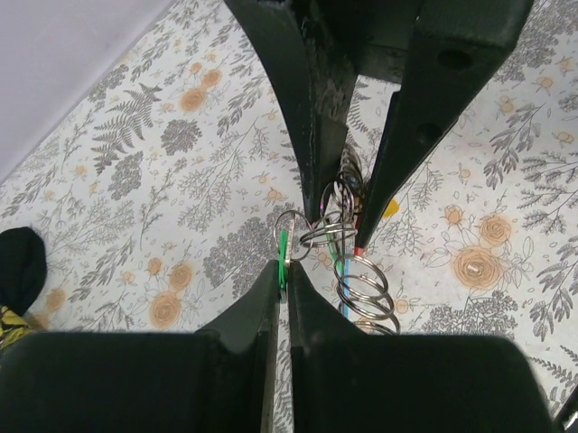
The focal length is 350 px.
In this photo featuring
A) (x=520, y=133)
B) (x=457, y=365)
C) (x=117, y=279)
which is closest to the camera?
(x=457, y=365)

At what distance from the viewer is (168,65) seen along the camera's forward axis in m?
0.531

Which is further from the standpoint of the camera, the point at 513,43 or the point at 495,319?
the point at 495,319

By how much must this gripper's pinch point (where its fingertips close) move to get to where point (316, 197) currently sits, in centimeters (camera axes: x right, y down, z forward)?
(1.6, -3.0, 1.4)

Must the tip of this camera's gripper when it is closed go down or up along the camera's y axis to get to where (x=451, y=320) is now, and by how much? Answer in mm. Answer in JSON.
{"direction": "down", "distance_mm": 72}

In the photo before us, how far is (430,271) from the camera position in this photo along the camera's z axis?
336 mm

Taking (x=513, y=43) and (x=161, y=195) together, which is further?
(x=161, y=195)

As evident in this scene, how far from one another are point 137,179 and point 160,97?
133 mm

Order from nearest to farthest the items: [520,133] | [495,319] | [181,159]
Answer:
[495,319] → [520,133] → [181,159]

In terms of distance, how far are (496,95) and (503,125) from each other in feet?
0.129

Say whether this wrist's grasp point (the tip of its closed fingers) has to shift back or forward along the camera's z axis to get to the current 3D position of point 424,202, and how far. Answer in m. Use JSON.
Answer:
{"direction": "forward", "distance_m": 0.211}

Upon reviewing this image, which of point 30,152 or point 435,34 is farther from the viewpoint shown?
point 30,152

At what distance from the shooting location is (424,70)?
3.48 inches

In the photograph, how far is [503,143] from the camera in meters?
0.359

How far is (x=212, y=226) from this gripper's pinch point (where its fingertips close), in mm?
280

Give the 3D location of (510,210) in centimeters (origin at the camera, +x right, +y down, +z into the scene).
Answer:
(21.1, -1.0, 33.5)

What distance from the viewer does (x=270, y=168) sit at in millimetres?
421

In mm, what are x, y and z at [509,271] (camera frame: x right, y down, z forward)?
(200, 47, 318)

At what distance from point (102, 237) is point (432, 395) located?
493 millimetres

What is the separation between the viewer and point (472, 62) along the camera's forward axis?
79 millimetres

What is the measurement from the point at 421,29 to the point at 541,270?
31.8 centimetres

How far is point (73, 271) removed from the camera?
0.445 metres

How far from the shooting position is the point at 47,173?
0.520m

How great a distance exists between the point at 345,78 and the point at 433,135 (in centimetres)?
5.3

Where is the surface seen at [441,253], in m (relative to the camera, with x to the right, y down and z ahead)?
(0.145, 0.032, 0.339)

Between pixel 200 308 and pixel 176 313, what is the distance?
0.095ft

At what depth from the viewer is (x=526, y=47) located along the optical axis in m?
0.389
